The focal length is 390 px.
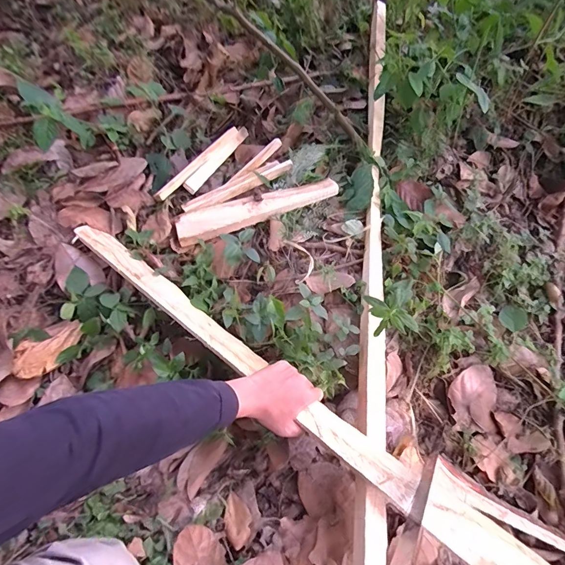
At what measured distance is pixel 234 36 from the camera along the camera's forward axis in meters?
1.12

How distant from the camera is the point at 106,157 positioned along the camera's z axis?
2.794 feet

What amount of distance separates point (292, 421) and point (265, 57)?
3.160 feet

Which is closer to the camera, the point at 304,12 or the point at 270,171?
the point at 270,171

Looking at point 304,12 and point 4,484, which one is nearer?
point 4,484

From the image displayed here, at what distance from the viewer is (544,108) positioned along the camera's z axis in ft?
3.56

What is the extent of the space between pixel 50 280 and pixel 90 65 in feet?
1.72

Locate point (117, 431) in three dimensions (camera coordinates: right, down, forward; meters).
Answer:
(-0.149, 0.135, 0.355)

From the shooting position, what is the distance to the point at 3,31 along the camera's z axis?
3.623ft

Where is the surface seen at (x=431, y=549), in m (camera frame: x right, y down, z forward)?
(0.224, 0.401, 0.585)

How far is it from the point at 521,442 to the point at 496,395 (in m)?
0.08

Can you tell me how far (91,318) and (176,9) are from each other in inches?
38.97

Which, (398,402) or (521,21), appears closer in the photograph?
(398,402)

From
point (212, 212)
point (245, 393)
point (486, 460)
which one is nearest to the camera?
point (245, 393)

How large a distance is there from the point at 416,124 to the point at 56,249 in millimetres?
813

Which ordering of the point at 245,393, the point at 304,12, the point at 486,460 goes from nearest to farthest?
the point at 245,393 < the point at 486,460 < the point at 304,12

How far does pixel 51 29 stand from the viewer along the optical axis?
3.450ft

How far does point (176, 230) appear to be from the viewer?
80.7cm

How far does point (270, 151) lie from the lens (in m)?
0.90

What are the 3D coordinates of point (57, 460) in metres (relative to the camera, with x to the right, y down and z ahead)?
(-0.173, 0.137, 0.302)

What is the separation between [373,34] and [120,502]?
122.2 centimetres

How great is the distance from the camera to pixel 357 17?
1218mm

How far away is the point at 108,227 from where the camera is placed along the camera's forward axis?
0.80 metres
